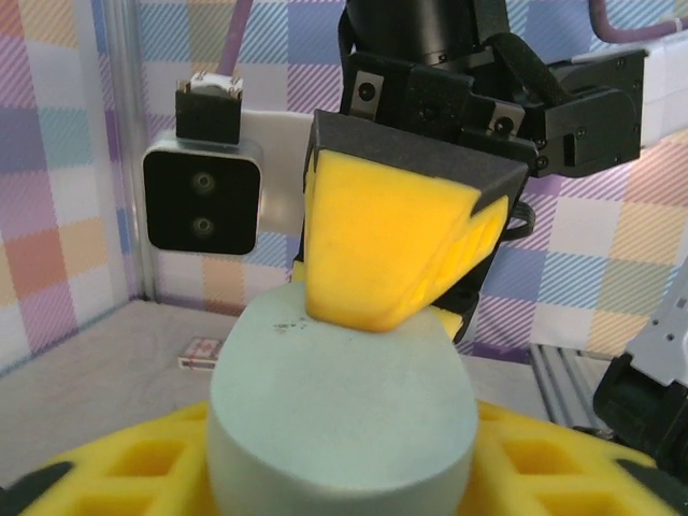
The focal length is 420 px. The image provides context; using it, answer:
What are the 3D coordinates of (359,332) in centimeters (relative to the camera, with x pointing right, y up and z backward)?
(0.4, -1.4, -7.8)

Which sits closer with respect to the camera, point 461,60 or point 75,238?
point 461,60

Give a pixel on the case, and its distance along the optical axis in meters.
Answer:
(344,409), 0.059 meters

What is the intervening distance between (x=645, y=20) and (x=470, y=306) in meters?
0.637

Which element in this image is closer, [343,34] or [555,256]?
[343,34]

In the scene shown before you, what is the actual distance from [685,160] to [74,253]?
3.096 ft

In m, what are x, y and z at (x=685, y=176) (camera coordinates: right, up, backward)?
(0.497, 0.118, -0.597)

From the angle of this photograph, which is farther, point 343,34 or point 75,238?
point 75,238

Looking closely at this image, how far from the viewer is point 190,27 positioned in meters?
0.701

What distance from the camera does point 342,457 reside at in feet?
0.169

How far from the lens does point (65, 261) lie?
676 millimetres

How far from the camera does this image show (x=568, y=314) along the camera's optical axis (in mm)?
688

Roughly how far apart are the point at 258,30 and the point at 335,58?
137mm

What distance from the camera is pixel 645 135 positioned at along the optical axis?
0.223 metres

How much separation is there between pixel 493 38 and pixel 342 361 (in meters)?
0.193

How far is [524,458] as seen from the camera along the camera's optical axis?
0.219 ft

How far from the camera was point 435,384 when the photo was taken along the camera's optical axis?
67mm

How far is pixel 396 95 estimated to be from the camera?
13.4cm
